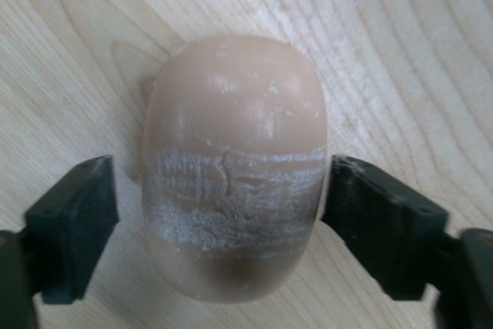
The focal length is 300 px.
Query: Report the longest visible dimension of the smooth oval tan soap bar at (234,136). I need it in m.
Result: 0.07 m
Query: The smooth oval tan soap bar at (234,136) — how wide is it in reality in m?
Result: 0.05 m
